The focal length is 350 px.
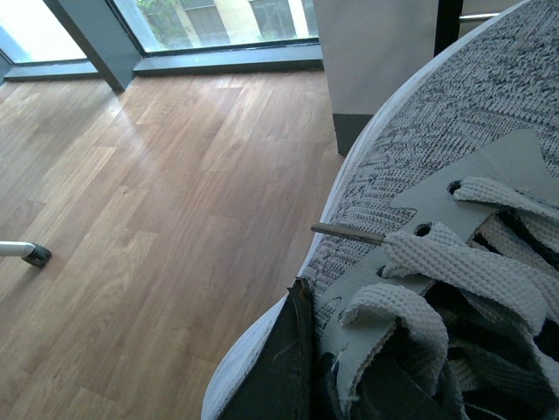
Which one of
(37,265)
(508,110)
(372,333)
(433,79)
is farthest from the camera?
(37,265)

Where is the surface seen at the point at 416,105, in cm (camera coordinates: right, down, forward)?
(4.6, -3.7, 11.6)

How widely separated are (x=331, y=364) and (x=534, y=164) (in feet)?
0.221

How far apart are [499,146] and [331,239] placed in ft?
0.164

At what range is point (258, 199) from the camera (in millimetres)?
794

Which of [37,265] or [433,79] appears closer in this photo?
[433,79]

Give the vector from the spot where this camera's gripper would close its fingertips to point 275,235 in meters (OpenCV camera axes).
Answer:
(-0.016, 0.022, 0.621)

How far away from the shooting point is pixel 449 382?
7.4 centimetres

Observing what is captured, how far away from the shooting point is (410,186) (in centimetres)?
9.5

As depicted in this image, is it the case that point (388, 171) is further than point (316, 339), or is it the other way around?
point (388, 171)

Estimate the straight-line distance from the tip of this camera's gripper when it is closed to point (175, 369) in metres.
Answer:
0.603

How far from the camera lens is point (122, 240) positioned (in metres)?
0.843

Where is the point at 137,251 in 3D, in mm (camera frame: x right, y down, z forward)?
(-329, 85, 807)

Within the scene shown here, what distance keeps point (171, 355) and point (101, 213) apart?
478mm

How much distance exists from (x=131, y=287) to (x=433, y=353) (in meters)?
0.778

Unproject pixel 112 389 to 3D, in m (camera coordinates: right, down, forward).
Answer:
(-0.302, 0.317, 0.626)

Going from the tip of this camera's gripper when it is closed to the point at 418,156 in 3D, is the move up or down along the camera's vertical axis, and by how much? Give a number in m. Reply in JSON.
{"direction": "up", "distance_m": 0.038}

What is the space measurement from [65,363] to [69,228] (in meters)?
0.377

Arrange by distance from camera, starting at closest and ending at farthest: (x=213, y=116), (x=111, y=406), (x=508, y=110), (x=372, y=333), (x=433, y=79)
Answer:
(x=372, y=333) → (x=508, y=110) → (x=433, y=79) → (x=111, y=406) → (x=213, y=116)

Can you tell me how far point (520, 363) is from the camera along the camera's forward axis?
3.00 inches

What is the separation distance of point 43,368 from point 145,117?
0.785 meters

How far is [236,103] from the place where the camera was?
105.0 cm

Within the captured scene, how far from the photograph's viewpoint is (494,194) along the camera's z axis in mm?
77

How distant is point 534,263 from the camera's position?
0.076 meters

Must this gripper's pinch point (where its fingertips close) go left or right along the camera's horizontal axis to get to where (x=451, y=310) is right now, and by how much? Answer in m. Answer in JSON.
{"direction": "right", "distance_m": 0.031}

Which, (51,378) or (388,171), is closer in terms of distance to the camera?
(388,171)

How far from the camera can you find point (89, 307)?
29.54 inches
